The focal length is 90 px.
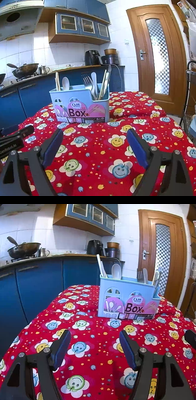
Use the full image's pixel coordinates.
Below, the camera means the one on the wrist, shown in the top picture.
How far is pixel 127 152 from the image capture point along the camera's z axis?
5.68 inches

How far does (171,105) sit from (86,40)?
179.6cm

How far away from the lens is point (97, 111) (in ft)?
0.86

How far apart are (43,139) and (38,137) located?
25 millimetres

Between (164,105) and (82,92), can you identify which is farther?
(164,105)

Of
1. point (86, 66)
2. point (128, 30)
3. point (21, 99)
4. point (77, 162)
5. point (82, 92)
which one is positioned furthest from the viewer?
point (128, 30)

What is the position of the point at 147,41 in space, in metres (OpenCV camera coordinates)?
(0.795, -0.921, 1.117)

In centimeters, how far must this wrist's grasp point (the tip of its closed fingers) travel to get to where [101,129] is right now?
11.5

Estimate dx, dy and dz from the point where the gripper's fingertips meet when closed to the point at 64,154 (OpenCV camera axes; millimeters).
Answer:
(-66, 70, 29)

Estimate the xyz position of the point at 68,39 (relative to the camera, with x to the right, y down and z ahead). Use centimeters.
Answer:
(-44.2, -90.8, 115.9)

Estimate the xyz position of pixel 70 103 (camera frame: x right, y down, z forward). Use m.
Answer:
(-0.078, 0.015, 0.260)

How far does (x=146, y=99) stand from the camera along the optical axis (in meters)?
0.40

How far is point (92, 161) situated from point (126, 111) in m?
0.22

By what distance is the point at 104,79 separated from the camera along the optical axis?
0.941 ft

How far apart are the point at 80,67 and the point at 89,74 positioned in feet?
0.55

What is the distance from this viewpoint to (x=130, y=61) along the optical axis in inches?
58.38

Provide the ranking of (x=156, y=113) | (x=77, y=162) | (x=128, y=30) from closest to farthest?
(x=77, y=162) → (x=156, y=113) → (x=128, y=30)

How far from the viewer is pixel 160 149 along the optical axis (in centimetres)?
12.8

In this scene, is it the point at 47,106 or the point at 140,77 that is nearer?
the point at 47,106

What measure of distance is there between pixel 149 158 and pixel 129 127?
0.561ft

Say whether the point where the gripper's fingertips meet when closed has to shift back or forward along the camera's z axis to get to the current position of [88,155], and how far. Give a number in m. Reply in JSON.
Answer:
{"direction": "forward", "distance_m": 0.025}

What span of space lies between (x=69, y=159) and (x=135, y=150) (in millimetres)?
129

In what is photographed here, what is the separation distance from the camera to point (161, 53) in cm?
105.5

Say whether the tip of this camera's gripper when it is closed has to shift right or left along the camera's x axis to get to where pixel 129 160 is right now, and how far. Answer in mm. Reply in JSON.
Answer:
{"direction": "right", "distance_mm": 58}

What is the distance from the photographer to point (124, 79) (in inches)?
65.73

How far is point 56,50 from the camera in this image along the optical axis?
119.0 cm
